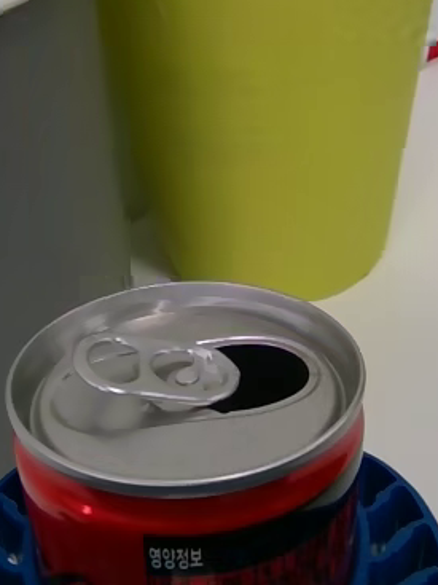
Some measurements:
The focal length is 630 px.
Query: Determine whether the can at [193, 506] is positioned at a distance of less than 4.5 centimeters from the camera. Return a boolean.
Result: False
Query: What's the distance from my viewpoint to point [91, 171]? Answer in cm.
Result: About 24.1 centimeters
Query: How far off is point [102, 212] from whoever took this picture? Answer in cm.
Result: About 26.1 centimeters
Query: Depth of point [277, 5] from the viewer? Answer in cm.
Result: About 25.3 centimeters
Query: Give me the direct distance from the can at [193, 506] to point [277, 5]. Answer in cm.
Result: About 22.3 centimeters
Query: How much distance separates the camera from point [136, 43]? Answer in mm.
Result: About 283 millimeters
